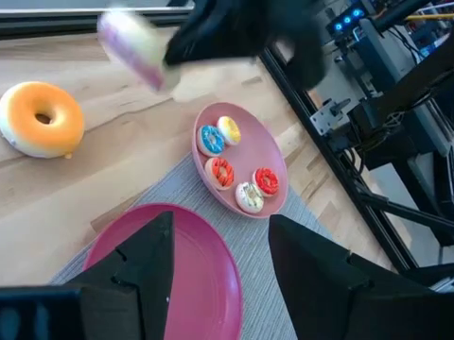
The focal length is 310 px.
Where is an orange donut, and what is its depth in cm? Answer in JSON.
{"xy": [39, 112], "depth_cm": 31.7}
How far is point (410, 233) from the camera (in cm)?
78.3
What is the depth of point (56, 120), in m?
0.32
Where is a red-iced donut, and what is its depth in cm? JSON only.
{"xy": [264, 176], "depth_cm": 49.6}
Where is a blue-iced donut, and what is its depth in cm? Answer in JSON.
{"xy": [211, 144], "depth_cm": 44.5}
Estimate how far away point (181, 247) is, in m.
0.37
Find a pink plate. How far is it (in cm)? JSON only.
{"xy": [205, 308], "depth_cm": 35.9}
